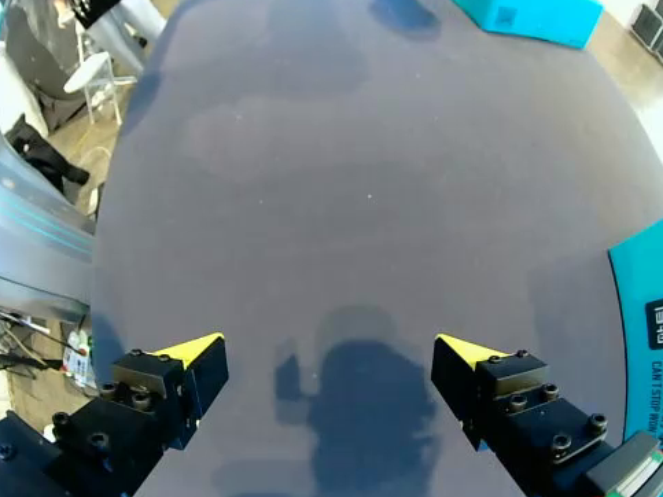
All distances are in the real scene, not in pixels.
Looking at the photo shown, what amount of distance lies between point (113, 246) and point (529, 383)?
1.330ft

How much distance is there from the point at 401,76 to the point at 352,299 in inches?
11.31

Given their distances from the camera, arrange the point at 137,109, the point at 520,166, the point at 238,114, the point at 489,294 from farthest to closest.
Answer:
the point at 137,109 → the point at 238,114 → the point at 520,166 → the point at 489,294

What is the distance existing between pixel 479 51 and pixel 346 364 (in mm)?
471

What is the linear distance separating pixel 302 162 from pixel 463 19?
42.5cm

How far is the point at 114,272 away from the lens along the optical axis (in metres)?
0.280

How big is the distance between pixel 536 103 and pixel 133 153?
0.583 m

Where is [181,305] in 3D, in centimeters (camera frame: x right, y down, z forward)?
(-15.1, 5.9, 26.1)

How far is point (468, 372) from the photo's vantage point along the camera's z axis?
0.078 meters

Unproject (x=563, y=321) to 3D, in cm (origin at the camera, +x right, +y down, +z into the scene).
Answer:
(23.7, 7.9, 21.9)

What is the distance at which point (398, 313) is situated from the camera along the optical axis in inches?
9.54

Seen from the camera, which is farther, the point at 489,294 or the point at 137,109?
the point at 137,109

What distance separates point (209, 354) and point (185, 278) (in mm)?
204

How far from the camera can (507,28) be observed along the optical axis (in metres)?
0.330

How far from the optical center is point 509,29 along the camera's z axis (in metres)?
0.332

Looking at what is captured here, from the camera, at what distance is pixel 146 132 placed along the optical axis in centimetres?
34.0

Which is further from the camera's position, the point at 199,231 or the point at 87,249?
the point at 87,249

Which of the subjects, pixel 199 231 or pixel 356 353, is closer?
pixel 356 353

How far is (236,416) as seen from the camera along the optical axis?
227mm

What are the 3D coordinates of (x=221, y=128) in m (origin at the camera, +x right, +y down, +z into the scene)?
(-0.138, -0.149, 0.321)

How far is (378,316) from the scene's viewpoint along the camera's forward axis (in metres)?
0.244

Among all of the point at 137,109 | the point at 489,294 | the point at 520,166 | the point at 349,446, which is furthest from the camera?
the point at 137,109

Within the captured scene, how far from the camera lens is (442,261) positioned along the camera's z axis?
25.1 centimetres
